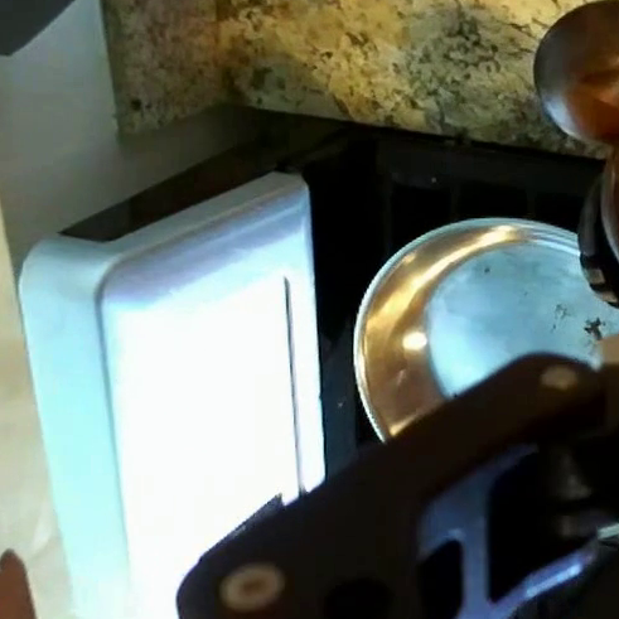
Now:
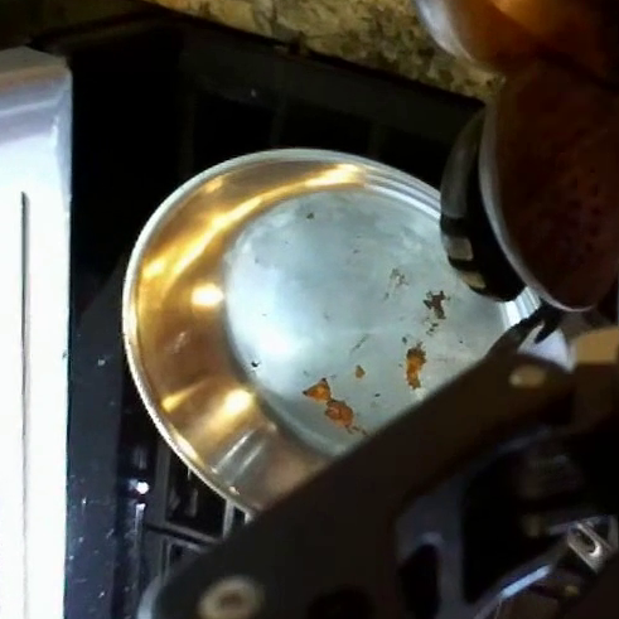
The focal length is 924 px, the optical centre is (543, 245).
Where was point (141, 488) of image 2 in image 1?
hidden
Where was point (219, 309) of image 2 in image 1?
[425, 351]
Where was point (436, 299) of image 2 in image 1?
[594, 325]
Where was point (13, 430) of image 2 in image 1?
[290, 459]
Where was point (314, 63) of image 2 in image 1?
[477, 150]
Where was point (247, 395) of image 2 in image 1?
hidden
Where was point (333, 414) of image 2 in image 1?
hidden
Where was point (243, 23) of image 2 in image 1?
[419, 126]
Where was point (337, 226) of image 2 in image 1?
[508, 275]
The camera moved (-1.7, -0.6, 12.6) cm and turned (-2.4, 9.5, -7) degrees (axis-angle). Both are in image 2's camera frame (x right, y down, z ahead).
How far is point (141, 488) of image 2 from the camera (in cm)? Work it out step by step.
Match in image 1: hidden, so can't triangulate
Depth ≈ 63.4 cm
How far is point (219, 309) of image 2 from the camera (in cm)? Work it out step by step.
Match in image 1: (425, 351)
Lens distortion: small
Without the rotation = (425, 351) rotated by (2.4, -9.5, 7) degrees = (255, 290)
Shift in x = 255 − 219 = 36 px
Pixels from centre = 255 − 543 = -288 px
Depth = (focal length × move right − pixels from centre × move ahead) ÷ shift = (924 × (-1.7) − (-288) × 12.6) ÷ 36 = (-1570.8 − (-3628.8)) ÷ 36 = 2058 ÷ 36 = 57.2 cm
